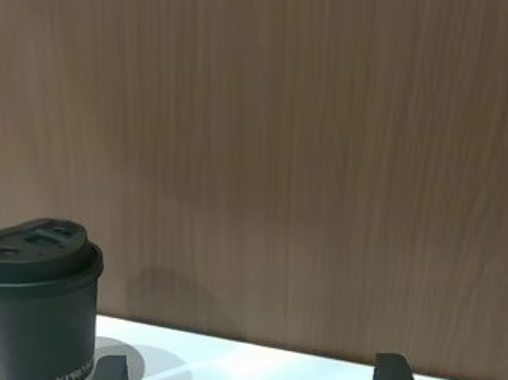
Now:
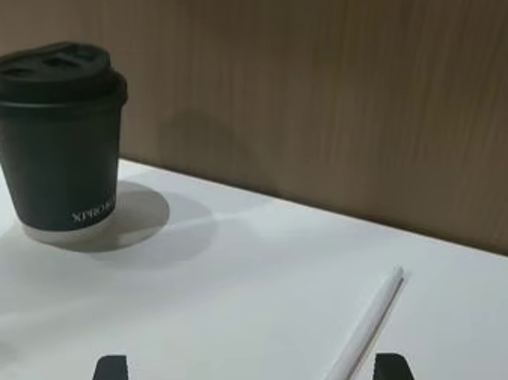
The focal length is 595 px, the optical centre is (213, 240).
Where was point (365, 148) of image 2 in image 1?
[318, 292]
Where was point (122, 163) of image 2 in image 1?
[93, 318]
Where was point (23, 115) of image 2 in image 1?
[9, 294]
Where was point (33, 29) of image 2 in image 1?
[5, 201]
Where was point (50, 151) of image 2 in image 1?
[36, 323]
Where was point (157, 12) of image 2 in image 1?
[122, 184]
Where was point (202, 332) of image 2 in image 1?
out of view
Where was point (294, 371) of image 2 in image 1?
out of view
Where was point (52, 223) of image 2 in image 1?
out of view
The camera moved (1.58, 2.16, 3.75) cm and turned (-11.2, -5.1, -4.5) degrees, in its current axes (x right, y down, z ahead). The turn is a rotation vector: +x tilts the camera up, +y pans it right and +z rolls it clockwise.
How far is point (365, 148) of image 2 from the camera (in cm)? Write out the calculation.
In image 1: (318, 292)
Lens distortion: small
Without the rotation = (318, 292) rotated by (11.2, 5.1, 4.5) degrees = (374, 186)
Disparity in y = 186 - 148 = 38 px
Pixels from centre = 186 - 240 = -54 px
Depth = (focal length * move down - pixels from centre * move ahead) / disparity = (595 * 2.16 - (-54) * 3.75) / 38 = (1285.2 - (-202.5)) / 38 = 1487.7 / 38 = 39.1 cm
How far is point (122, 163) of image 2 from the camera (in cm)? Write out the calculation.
In image 1: (93, 318)
Lens distortion: small
Without the rotation = (93, 318) rotated by (11.2, 5.1, 4.5) degrees = (147, 194)
Disparity in y = 194 - 163 = 31 px
Pixels from centre = 194 - 240 = -46 px
Depth = (focal length * move down - pixels from centre * move ahead) / disparity = (595 * 2.16 - (-46) * 3.75) / 31 = (1285.2 - (-172.5)) / 31 = 1457.7 / 31 = 47.0 cm
